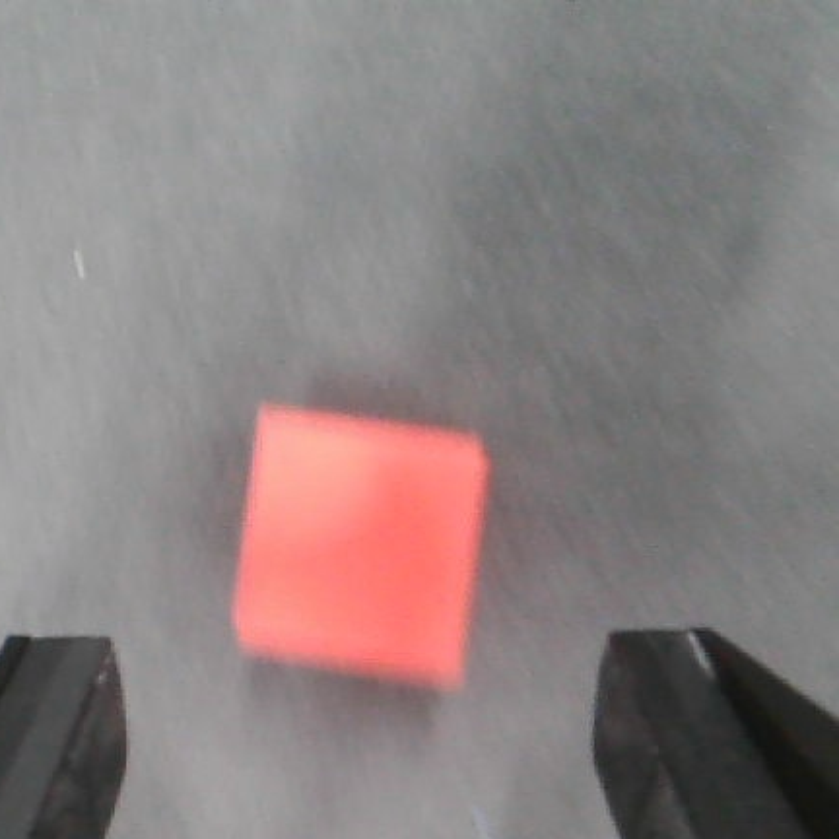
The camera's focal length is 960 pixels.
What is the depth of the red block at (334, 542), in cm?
14.4
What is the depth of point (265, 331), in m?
0.18
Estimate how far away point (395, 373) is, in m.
0.18
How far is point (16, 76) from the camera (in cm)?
18.4
